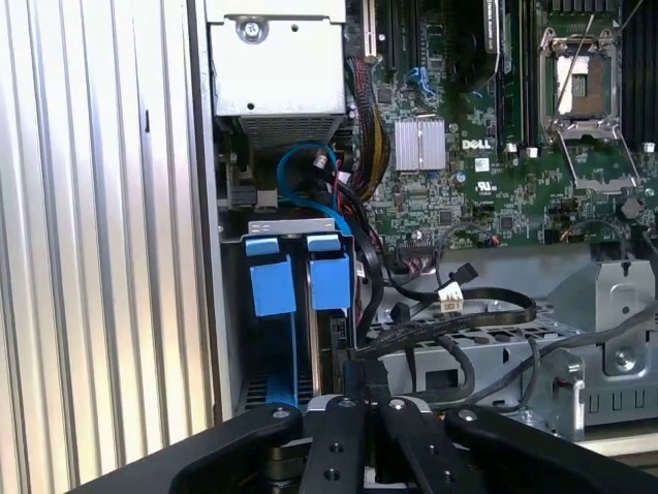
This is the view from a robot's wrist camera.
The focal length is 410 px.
Q: Give me the range from the camera to the disk at (331, 283). (Unit: inches) Tell me briefly.
A: I'd estimate 8.3 inches.
Q: need distance the disk at (331, 283) to point (60, 332)
(Unit: inches) Tell me briefly.
A: My estimate is 10.5 inches.
Q: Which is closest to the camera between point (201, 398) and point (572, 431)? Tell me briefly.
A: Should be point (572, 431).
Q: How far into the scene is point (294, 294), counting from the camera, in inches? Tell me briefly.
A: Approximately 8.6 inches.
